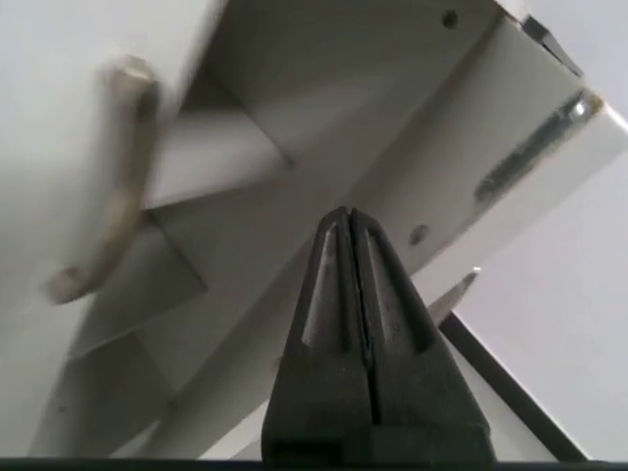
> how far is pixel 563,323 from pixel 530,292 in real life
Best guess: 3.3 inches.
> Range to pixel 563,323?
Roughly 32.1 inches.
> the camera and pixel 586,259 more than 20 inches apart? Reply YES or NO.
YES
